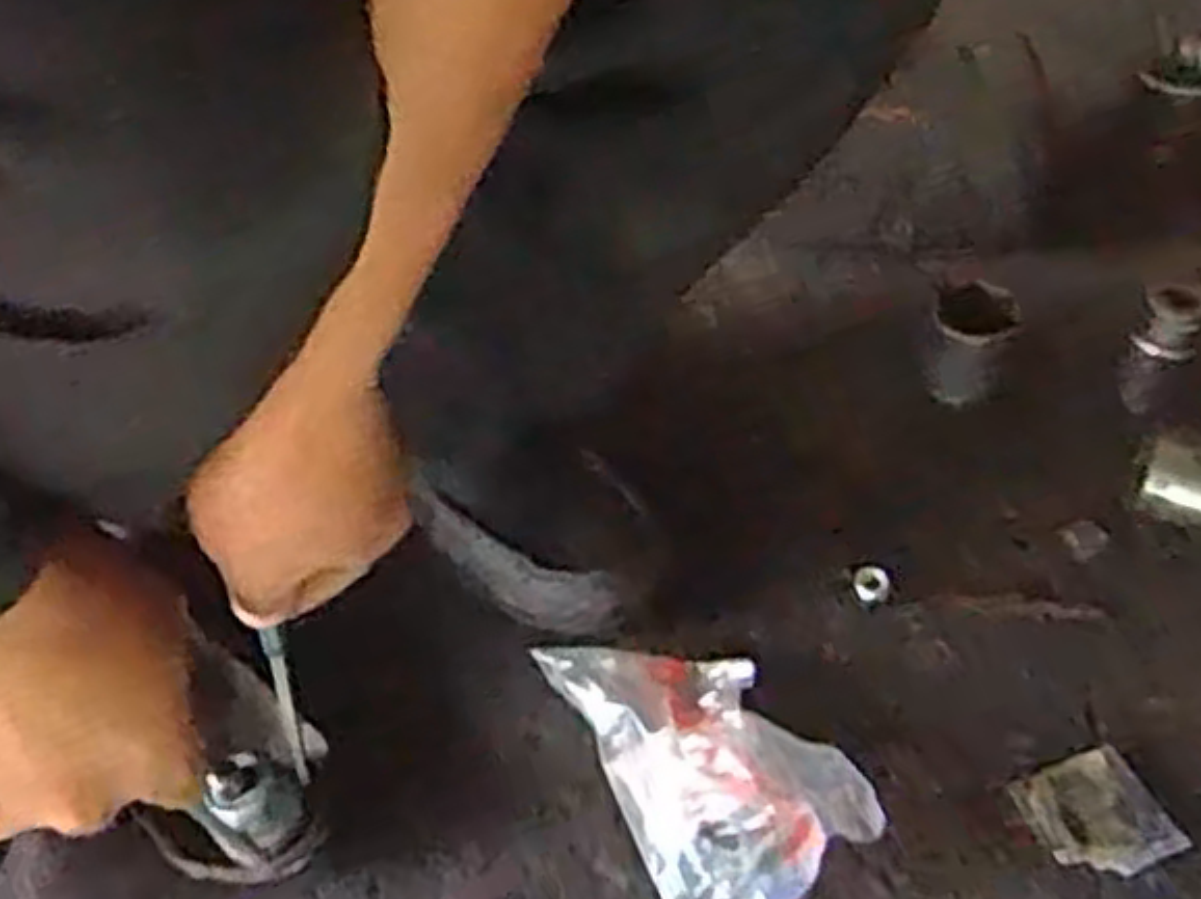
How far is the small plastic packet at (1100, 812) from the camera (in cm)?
63.1
